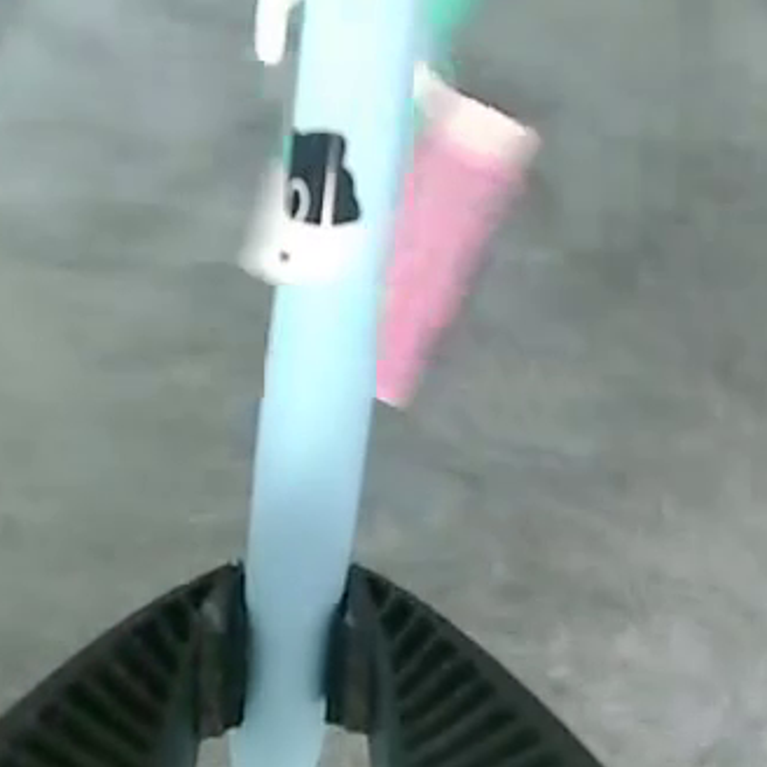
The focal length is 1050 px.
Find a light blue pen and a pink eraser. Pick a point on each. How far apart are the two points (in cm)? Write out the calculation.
Light blue pen: at (335, 199), depth ~ 11.2 cm
Pink eraser: at (471, 155), depth ~ 19.5 cm
Gap across the image ~ 3.5 cm
Depth gap = 19.5 - 11.2 = 8.3 cm
Distance = sqrt(gap across the image**2 + depth gap**2) = sqrt(3.5**2 + 8.3**2) = 9.0 cm
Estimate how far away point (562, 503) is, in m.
0.236
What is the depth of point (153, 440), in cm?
21.9
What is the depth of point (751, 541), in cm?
24.5
